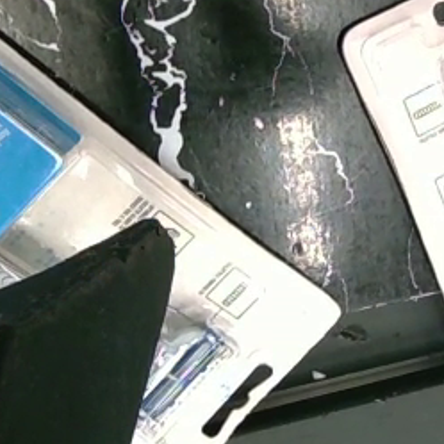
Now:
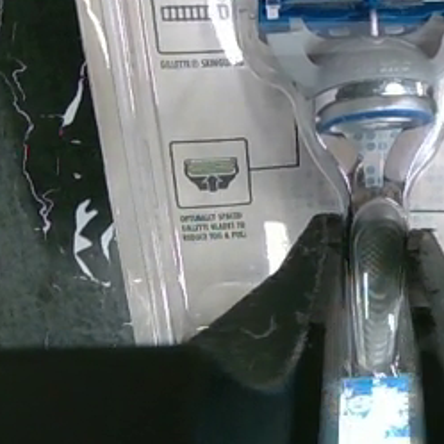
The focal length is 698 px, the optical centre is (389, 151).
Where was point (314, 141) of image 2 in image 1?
moved
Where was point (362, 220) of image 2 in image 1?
moved
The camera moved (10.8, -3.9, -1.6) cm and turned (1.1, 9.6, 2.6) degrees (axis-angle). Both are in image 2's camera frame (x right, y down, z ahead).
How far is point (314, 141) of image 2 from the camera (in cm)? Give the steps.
In image 1: it moved, so can't triangulate
Depth by eye ≈ 13.9 cm
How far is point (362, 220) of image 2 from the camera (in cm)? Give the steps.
In image 1: it moved, so can't triangulate
Depth by eye ≈ 13.8 cm
